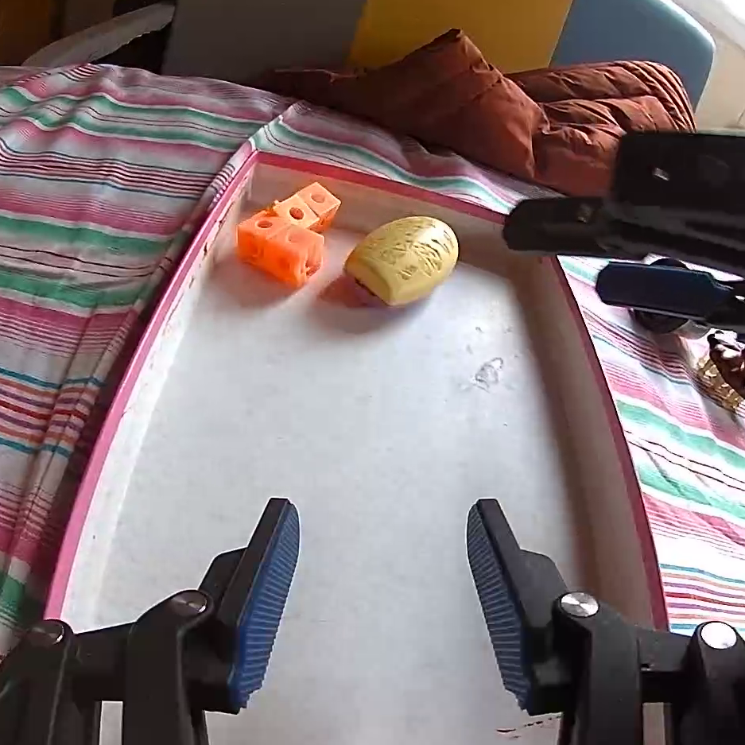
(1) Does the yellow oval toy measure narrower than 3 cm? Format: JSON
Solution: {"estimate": false}
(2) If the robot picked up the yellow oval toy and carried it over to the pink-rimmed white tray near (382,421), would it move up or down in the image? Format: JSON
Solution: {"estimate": "down"}
